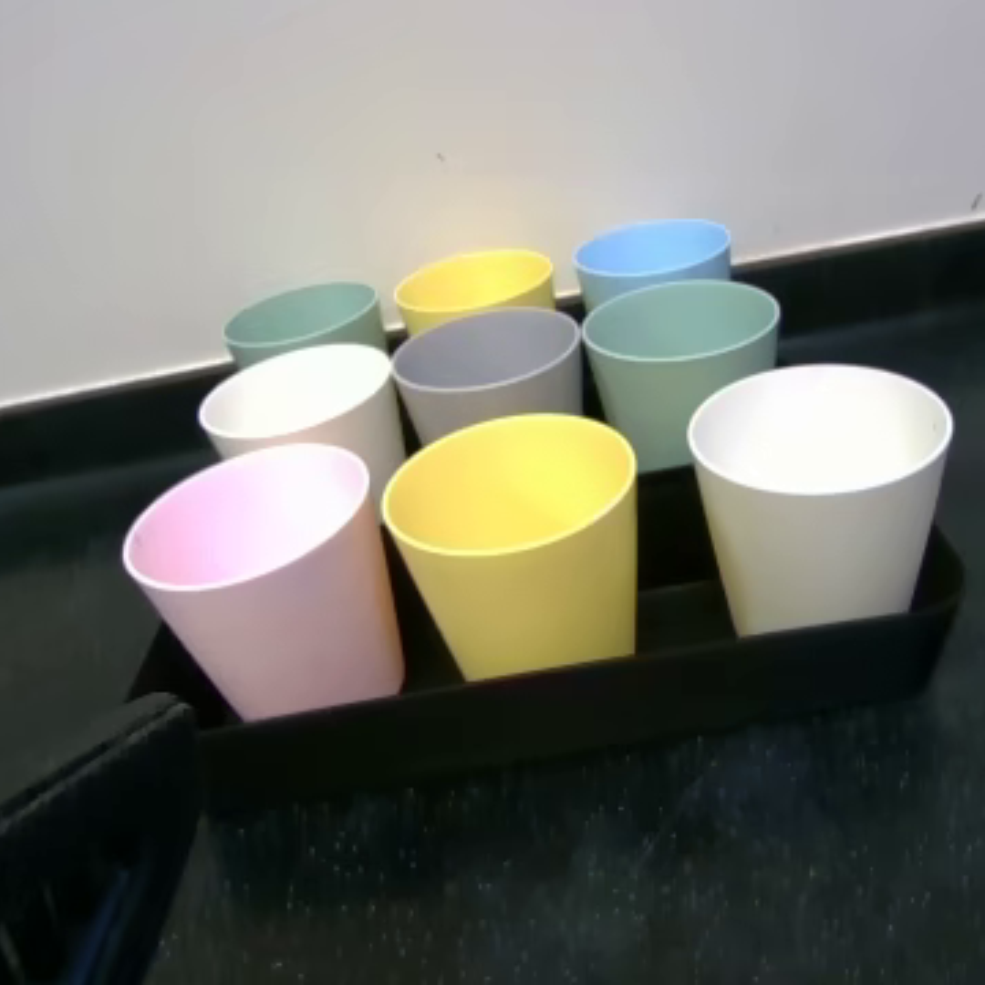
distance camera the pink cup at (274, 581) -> Around 24.5 centimetres.
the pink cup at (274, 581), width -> Close to 6.6 centimetres.
